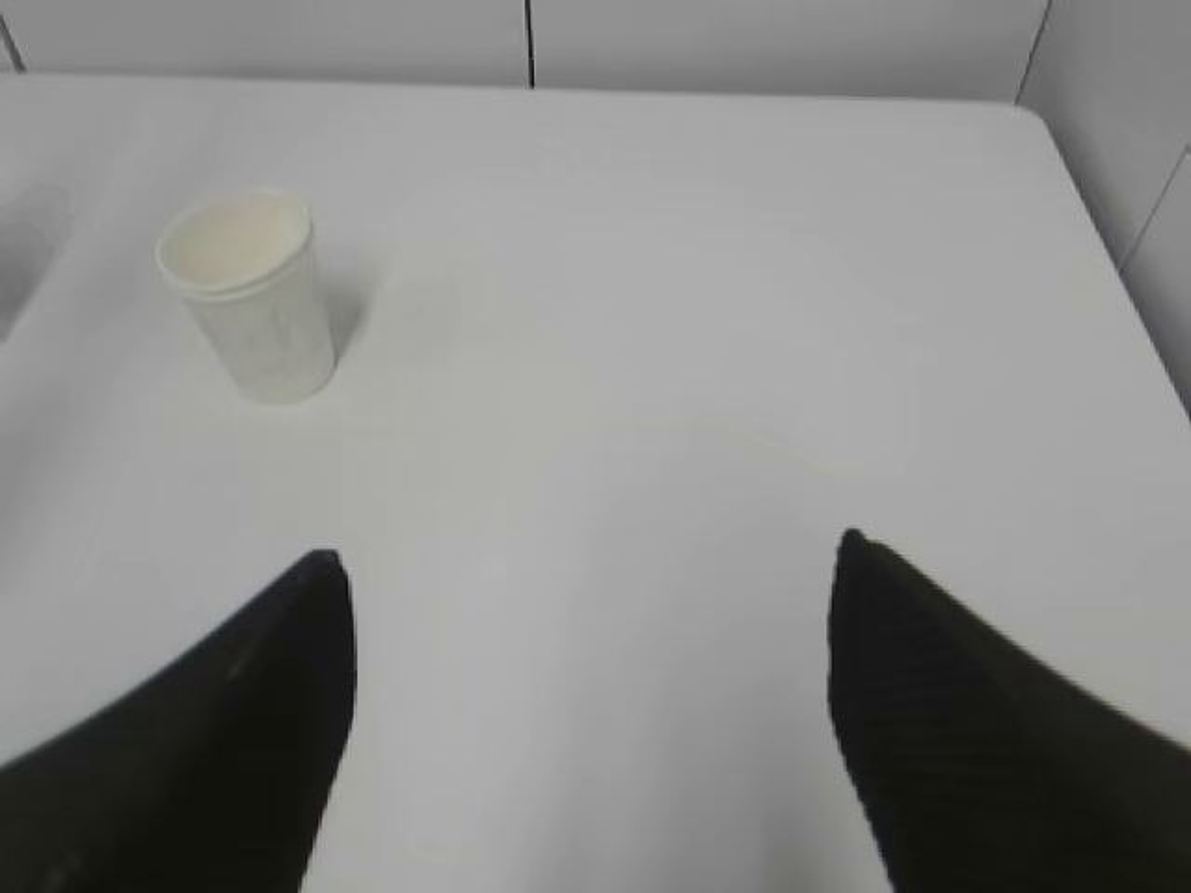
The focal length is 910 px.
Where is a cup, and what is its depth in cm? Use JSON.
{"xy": [250, 293], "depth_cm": 42.5}
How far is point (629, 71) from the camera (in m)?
0.712
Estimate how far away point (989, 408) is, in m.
0.491
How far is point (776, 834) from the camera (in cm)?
34.5
